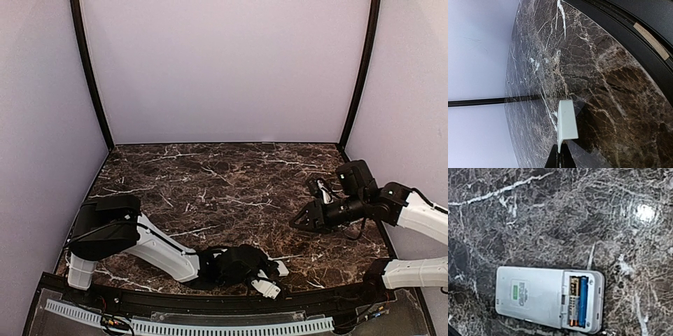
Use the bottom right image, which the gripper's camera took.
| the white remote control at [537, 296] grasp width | 5.4cm |
